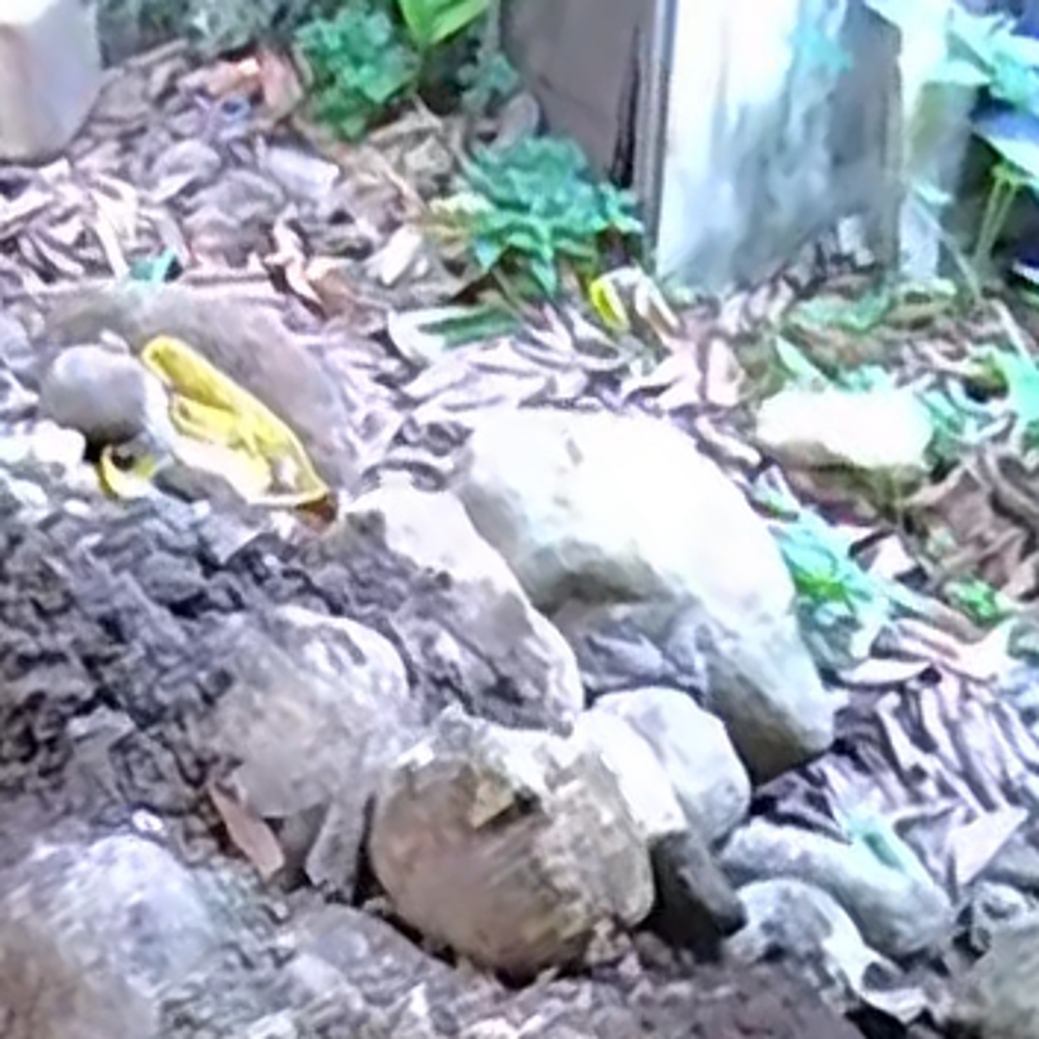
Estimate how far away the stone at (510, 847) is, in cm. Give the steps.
Edge pixels: (367, 855), (651, 855)
True size: about 14.4 cm
Size in pixels = 651 - 367 = 284 px
Focal length: about 1750 px
Distance = focal length * true size / size in pixels = 1750 * 14.4 / 284 = 88.7 cm
